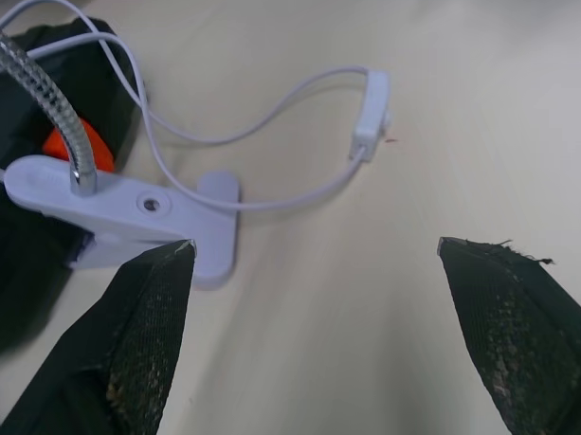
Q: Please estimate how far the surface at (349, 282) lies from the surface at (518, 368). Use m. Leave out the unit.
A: 0.113
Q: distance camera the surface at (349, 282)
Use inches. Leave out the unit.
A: 7.2
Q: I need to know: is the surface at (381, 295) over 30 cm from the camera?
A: No
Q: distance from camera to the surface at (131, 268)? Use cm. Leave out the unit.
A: 7.7
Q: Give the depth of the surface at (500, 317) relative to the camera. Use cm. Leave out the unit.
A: 7.5
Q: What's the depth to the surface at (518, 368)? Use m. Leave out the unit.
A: 0.070
